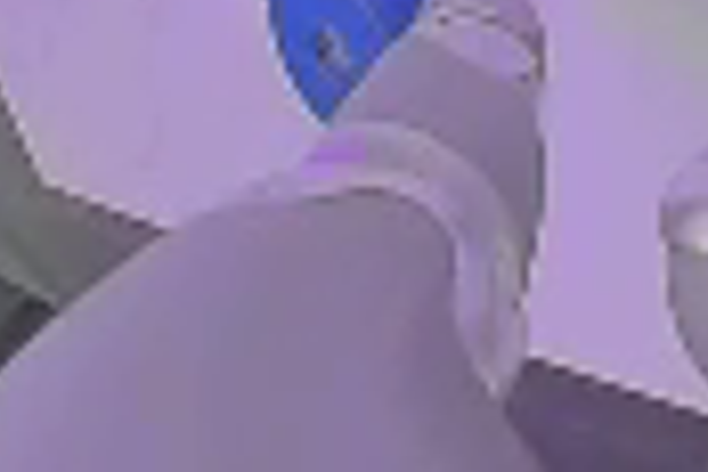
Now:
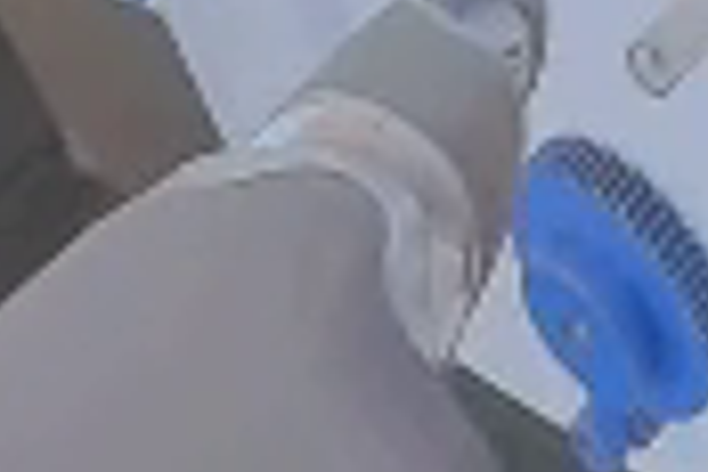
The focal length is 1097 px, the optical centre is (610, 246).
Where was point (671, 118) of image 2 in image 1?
out of view
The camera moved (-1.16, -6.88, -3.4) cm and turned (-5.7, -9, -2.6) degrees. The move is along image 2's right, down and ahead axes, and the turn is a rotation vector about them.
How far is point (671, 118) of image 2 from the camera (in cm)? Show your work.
Same point in image 1: out of view, so can't triangulate
Depth ≈ 20.5 cm
